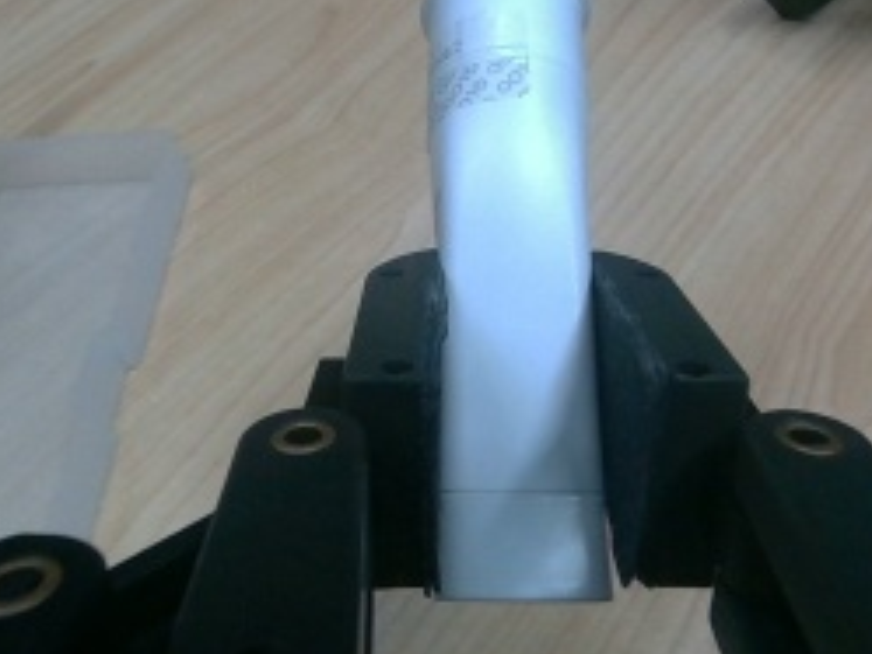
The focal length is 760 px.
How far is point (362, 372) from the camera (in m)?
0.078
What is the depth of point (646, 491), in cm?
7.8
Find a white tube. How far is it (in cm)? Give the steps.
Location: (513, 264)
Endpoints: (447, 276), (591, 273)
Apparent size = √((591 - 447)² + (276 - 273)²) = 144 px
Real size ≈ 1.8 cm
Depth = focal length · real size / apparent size = 760 · 1.8 / 144 = 9.5 cm
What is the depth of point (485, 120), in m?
0.100
